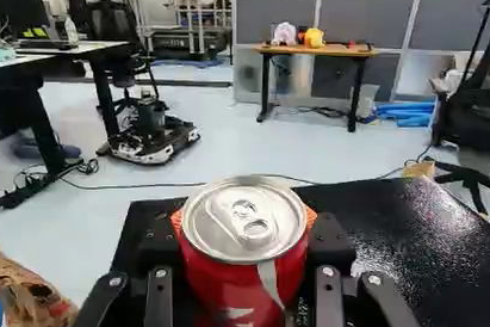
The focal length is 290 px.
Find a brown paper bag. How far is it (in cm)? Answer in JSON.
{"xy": [38, 314], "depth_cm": 83.9}
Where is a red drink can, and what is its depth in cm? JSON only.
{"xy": [240, 228], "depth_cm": 13.0}
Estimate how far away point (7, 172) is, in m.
2.021
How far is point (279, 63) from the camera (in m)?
2.973
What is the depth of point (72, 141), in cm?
244.1
